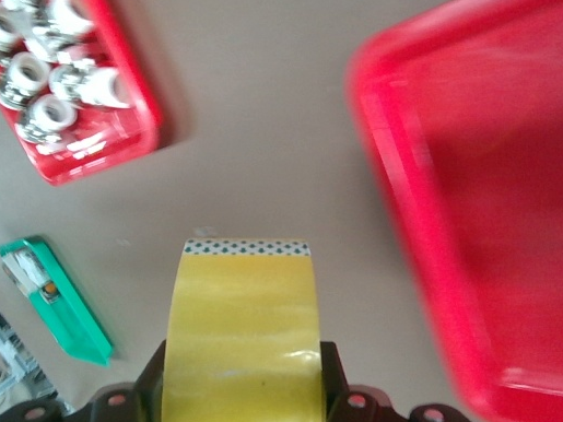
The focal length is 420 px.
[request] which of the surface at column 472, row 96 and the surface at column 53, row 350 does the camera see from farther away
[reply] The surface at column 53, row 350.
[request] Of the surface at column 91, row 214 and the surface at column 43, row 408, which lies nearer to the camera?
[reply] The surface at column 43, row 408.
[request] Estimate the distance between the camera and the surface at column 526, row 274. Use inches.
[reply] 12.1 in.
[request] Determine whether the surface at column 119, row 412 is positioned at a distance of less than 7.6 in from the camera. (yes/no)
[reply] Yes.
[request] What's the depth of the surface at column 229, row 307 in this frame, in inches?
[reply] 5.6 in.
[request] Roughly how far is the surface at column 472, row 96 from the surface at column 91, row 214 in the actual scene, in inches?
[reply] 23.6 in.
